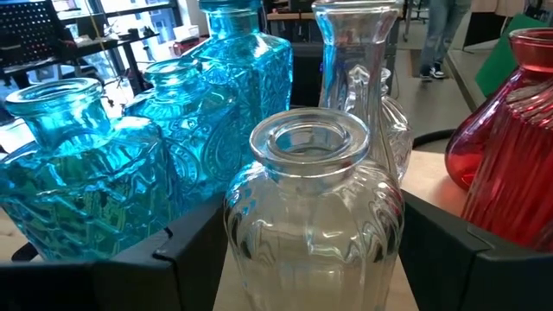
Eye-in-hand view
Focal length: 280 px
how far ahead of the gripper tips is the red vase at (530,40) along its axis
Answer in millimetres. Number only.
63
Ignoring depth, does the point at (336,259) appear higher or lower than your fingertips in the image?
lower
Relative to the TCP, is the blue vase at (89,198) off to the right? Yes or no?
no
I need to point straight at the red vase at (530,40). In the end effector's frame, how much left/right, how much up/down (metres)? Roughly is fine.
0.12 right, 0.06 up
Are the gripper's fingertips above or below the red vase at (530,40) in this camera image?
below
